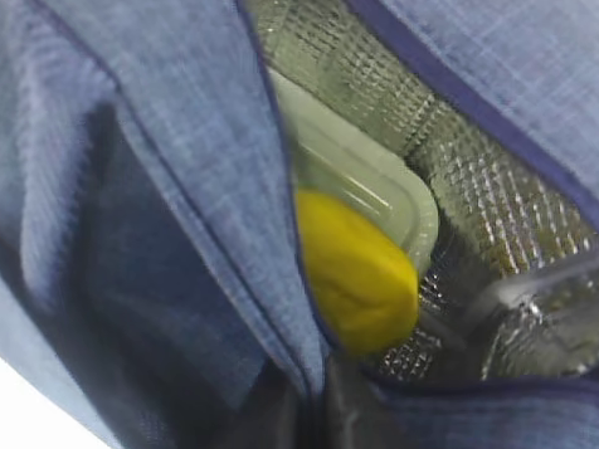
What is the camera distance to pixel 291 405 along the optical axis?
94 millimetres

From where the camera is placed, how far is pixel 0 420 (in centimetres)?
20.2

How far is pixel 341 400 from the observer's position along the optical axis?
0.312ft

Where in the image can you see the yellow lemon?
[355, 273]

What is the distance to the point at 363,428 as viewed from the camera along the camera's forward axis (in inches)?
3.45

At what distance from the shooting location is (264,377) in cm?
10.2
